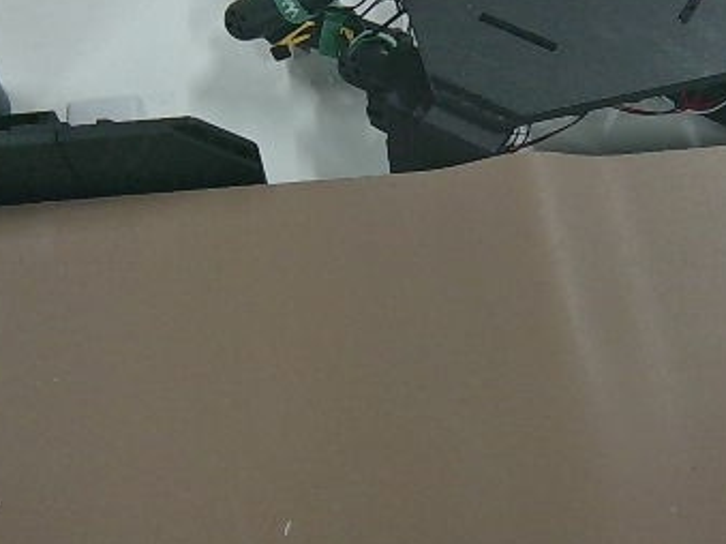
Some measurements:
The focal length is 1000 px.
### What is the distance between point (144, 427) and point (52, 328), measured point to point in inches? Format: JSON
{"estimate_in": 3.2}

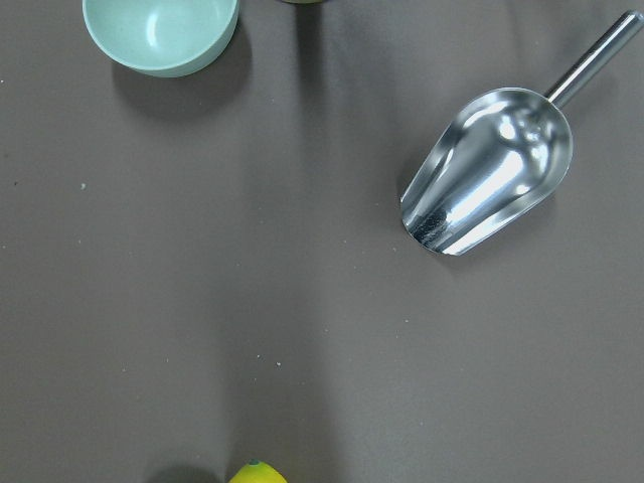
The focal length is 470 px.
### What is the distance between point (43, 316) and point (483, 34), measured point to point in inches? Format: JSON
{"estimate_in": 18.8}

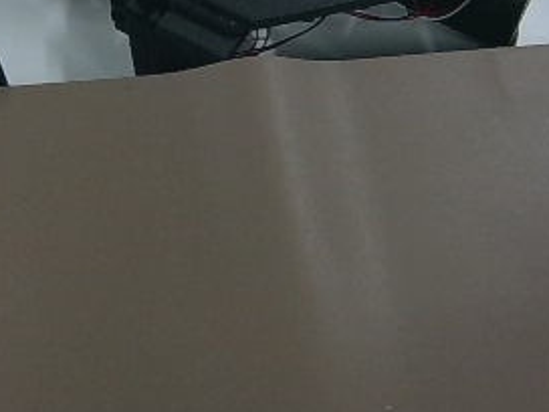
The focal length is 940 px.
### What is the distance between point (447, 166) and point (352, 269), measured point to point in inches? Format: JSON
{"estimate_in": 3.4}

